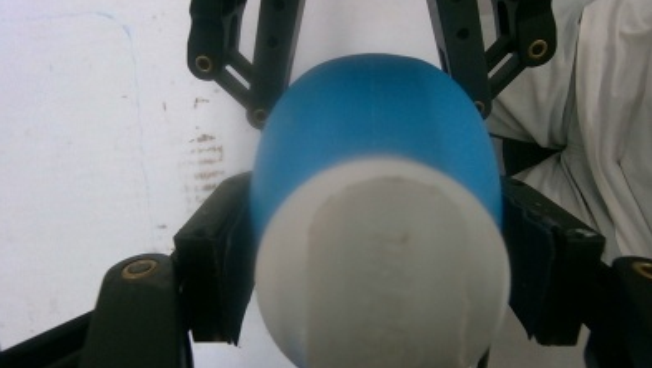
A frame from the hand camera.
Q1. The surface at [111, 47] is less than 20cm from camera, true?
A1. no

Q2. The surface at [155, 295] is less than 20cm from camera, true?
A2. yes

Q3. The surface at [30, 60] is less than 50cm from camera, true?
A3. yes

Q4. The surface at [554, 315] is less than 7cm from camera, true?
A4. no

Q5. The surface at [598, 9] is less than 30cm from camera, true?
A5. no

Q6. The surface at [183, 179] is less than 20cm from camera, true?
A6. no

